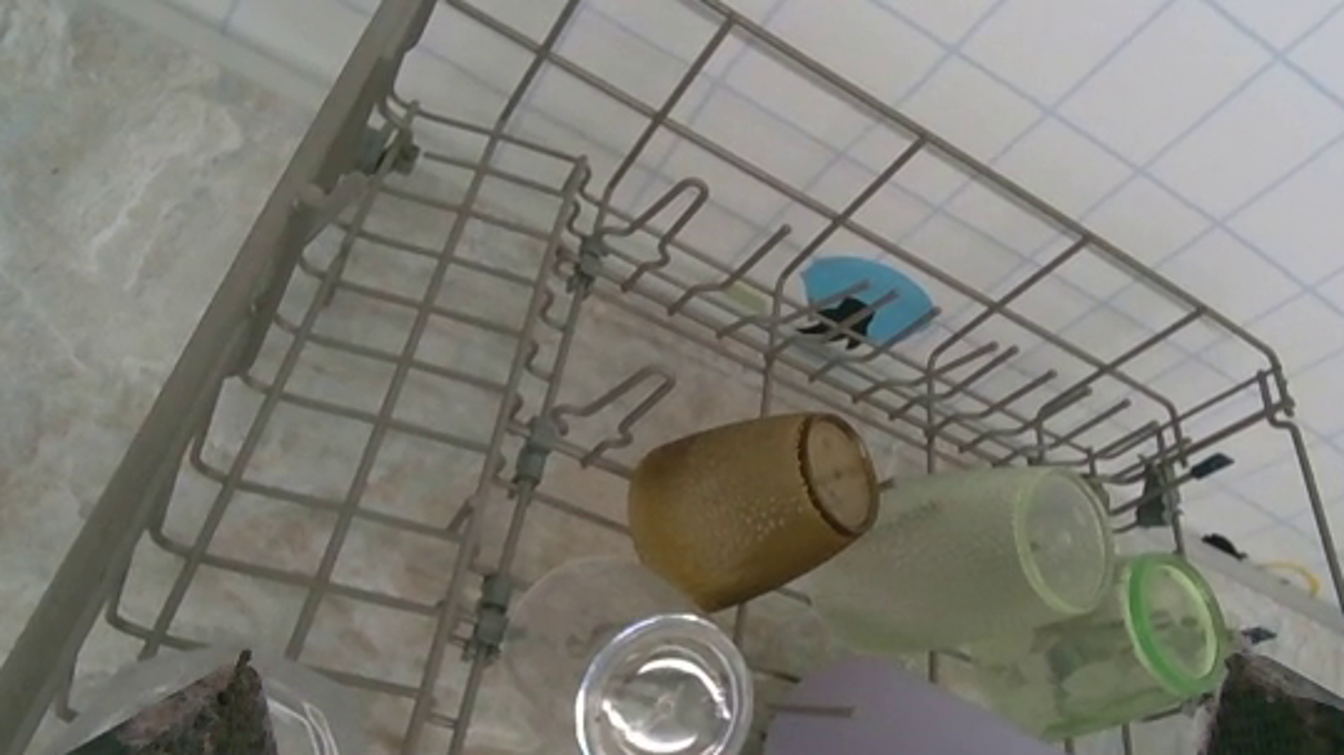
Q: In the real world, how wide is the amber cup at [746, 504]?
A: ~6.3 cm
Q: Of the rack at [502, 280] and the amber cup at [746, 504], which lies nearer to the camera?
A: the amber cup
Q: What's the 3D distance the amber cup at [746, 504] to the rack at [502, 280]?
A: ~20.0 cm
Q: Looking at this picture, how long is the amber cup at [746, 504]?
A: ~9.7 cm
